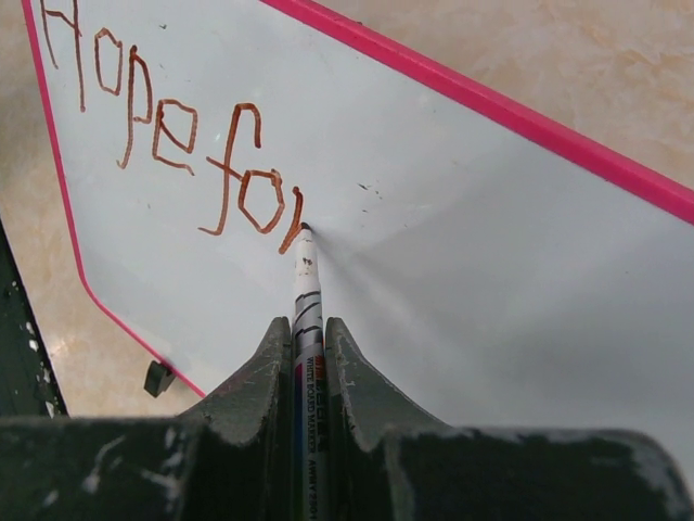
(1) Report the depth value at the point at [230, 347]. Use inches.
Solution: 10.9 inches
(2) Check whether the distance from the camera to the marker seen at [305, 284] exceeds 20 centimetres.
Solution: No
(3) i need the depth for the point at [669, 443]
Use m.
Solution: 0.149 metres
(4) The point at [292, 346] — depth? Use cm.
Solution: 11.6 centimetres
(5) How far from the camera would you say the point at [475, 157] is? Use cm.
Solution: 13.7 centimetres
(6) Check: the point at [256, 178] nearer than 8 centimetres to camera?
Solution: No
